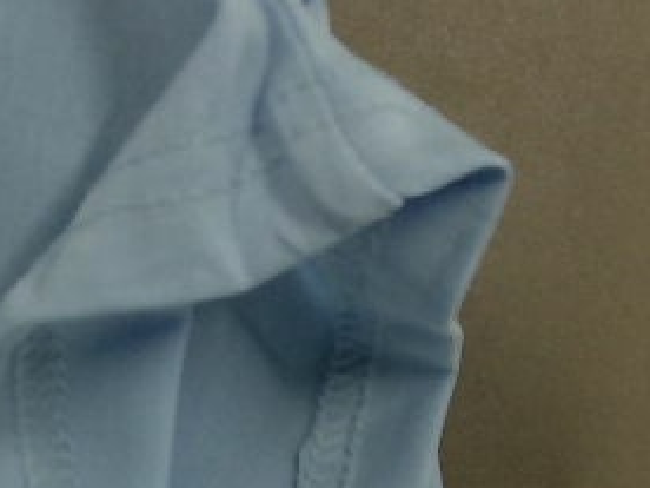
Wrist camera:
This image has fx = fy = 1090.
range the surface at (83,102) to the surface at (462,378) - 0.075m.
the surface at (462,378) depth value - 0.181m.
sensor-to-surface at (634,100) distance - 0.197m.
